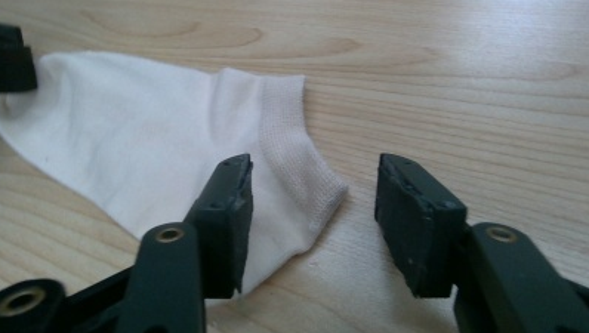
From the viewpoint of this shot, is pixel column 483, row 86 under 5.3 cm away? no
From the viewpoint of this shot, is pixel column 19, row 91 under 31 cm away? yes
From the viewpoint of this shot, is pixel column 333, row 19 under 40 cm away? yes
